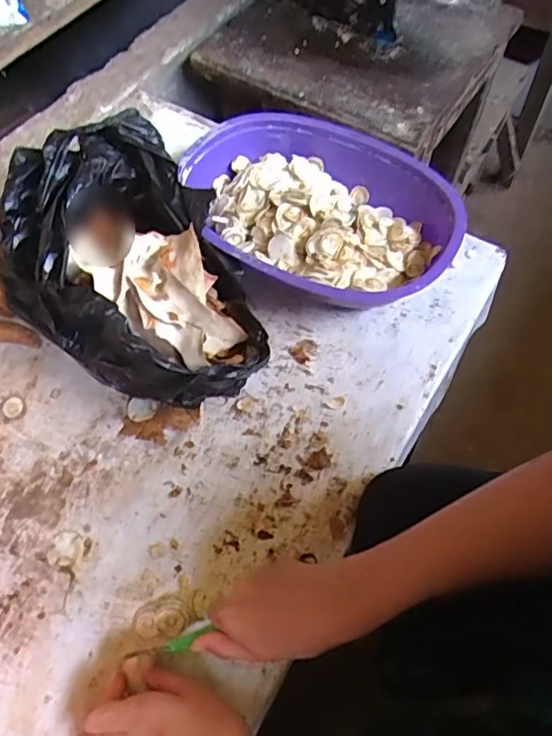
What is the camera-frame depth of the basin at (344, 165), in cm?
62.8
